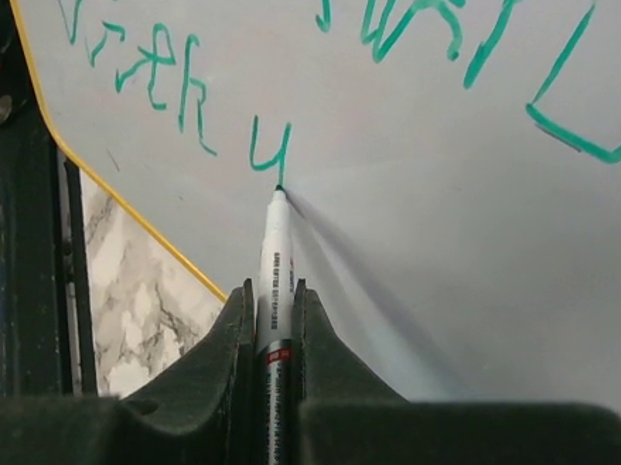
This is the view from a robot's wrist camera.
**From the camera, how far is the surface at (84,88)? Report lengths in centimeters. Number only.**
28.2

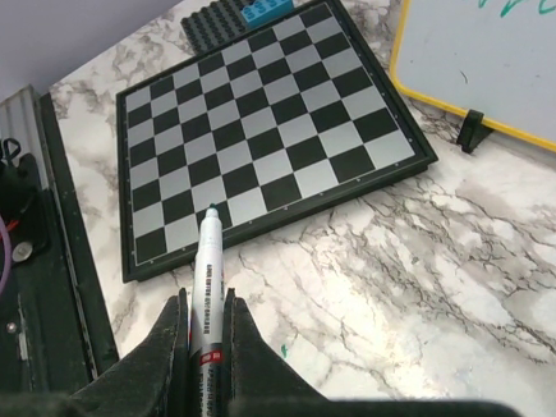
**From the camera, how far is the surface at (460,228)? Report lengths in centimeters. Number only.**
43.3

